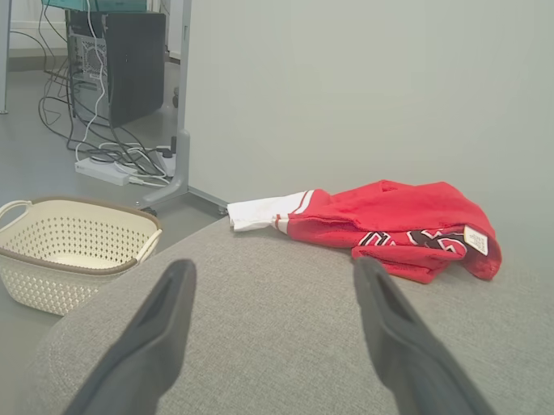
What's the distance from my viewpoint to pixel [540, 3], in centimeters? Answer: 64.4 centimeters
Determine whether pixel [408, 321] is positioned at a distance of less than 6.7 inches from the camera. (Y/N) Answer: Y
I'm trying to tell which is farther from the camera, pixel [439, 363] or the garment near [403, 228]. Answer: the garment near [403, 228]
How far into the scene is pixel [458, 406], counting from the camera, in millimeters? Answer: 63 millimeters
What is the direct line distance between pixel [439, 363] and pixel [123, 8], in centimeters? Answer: 176.0 centimeters
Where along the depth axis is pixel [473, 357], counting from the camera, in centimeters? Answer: 31.8 centimeters
